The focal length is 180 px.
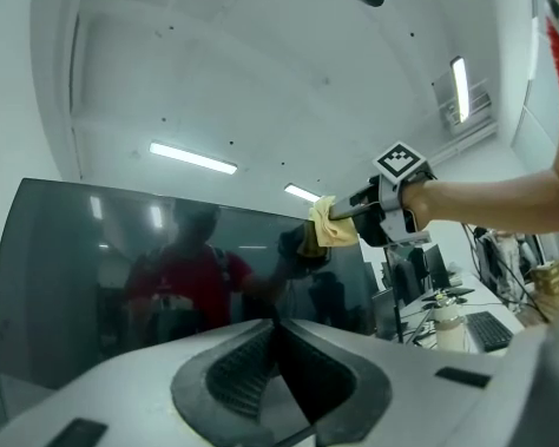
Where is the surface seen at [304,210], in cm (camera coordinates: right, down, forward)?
(71.1, -36.5, 494.0)

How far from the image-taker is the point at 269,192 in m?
4.015

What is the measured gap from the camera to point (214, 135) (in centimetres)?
252.1

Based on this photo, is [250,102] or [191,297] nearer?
[191,297]

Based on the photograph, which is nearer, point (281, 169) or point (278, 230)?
point (278, 230)

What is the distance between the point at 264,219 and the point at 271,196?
391.5 centimetres

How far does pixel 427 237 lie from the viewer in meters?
0.215

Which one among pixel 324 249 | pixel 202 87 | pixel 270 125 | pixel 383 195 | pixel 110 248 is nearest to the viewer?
pixel 110 248

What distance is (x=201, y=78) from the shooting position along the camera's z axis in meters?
1.739

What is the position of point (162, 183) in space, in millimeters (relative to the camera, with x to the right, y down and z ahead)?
(-2230, -781, 2963)

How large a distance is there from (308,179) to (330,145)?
3.185ft

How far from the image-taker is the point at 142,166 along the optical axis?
100.14 inches

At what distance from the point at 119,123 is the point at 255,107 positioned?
6.619ft

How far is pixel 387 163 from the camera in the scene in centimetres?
26.1

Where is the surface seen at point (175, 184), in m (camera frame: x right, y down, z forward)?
(-2.019, -0.769, 3.098)

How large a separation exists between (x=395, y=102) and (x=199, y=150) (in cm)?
336.4

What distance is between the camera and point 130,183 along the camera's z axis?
2732 millimetres

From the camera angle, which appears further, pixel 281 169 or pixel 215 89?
pixel 281 169

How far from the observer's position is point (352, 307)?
343 millimetres

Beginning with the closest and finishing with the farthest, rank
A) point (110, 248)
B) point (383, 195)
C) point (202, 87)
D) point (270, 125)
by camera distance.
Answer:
point (110, 248)
point (383, 195)
point (202, 87)
point (270, 125)

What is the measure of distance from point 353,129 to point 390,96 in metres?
0.842

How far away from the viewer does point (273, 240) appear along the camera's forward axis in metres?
0.281

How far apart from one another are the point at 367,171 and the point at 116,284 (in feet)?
14.993
